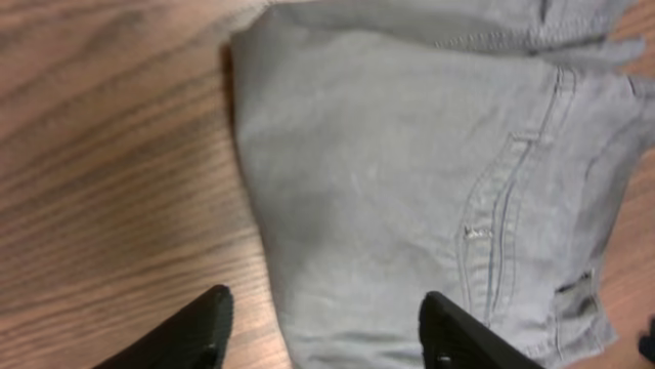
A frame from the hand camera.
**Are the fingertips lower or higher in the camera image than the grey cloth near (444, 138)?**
lower

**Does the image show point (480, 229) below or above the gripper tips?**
above

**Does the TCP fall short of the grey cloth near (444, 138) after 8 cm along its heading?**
yes

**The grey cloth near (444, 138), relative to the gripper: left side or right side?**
right

